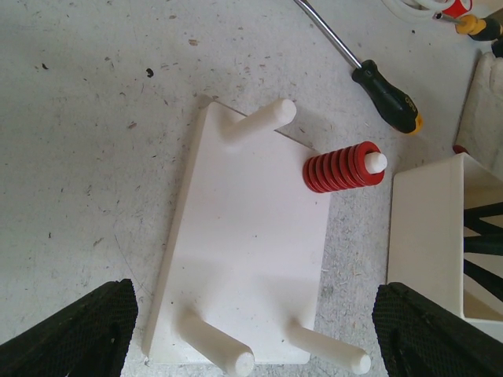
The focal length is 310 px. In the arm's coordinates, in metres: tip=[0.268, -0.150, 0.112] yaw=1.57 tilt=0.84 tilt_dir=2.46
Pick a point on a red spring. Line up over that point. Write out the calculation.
Red spring: at (339, 168)
Going straight down, the gripper lands at: (164, 276)
Gap right in the image ~ 0.105 m
Gap up in the image ~ 0.068 m
Image right, in the arm's axes = (cos(yaw), sin(yaw)) = (cos(1.57), sin(1.57)) = (0.001, 1.000)
Image up, in the arm's axes = (-sin(yaw), cos(yaw)) = (-1.000, 0.001)
Move = gap right * image right + gap up * image up = 0.105 * (0.001, 1.000) + 0.068 * (-1.000, 0.001) = (-0.068, 0.105) m
New position = tip + move = (0.268, -0.150) + (-0.068, 0.105) = (0.200, -0.045) m
Distance to move = sqrt((-0.068)**2 + 0.105**2) = 0.125 m
Lined up to begin with (within 0.02 m)? 0.125 >= 0.02, so no
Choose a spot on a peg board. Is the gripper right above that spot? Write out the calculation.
Peg board: at (244, 236)
Going straight down, the gripper lands at: (164, 276)
Gap right in the image ~ 0.050 m
Gap up in the image ~ 0.023 m
Image right, in the arm's axes = (cos(yaw), sin(yaw)) = (cos(1.57), sin(1.57)) = (0.001, 1.000)
Image up, in the arm's axes = (-sin(yaw), cos(yaw)) = (-1.000, 0.001)
Move = gap right * image right + gap up * image up = 0.050 * (0.001, 1.000) + 0.023 * (-1.000, 0.001) = (-0.023, 0.050) m
New position = tip + move = (0.268, -0.150) + (-0.023, 0.050) = (0.245, -0.100) m
Distance to move = sqrt((-0.023)**2 + 0.050**2) = 0.055 m
Lined up (within 0.02 m)? 0.055 >= 0.02, so no
